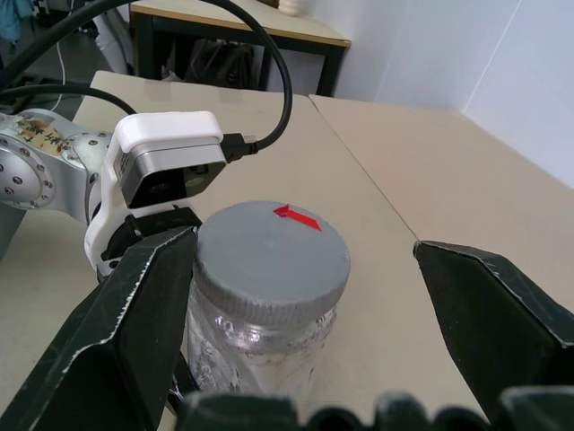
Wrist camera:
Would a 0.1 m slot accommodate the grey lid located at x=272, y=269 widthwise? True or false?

true

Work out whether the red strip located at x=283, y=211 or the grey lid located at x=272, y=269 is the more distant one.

the red strip

